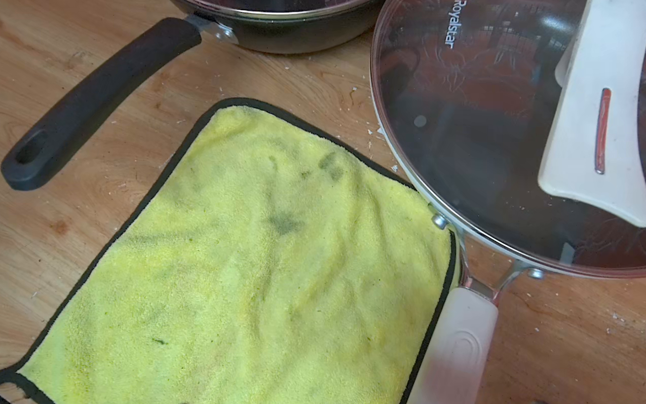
<question>Distance from camera: which is greater, the white-handled pan @ (455,353) or the spot at pixel (361,217)?</question>
<answer>spot at pixel (361,217)</answer>
<question>Determine whether the spot at pixel (147,57) is positioned at a distance of less than 20 cm from the camera. (yes/no)</question>
<answer>no</answer>
<question>Tell me how far into the scene the spot at pixel (136,321) sits, measured from the camera. Measure in centimeters. Number only.</question>
<answer>29.7</answer>
<question>what is distance of the spot at pixel (592,4) to the camera
Measure in centimeters. Number only.</question>
<answer>20.0</answer>
<question>How far is the spot at pixel (79,24) from me, looking through this camera? Measure in centimeters. Number only.</question>
<answer>45.4</answer>
<question>Estimate the camera's range to the spot at pixel (431,281). Measure in centimeters. Number only.</question>
<answer>28.8</answer>
<question>depth of the spot at pixel (324,242)
Measure in centimeters. Number only.</question>
<answer>31.2</answer>
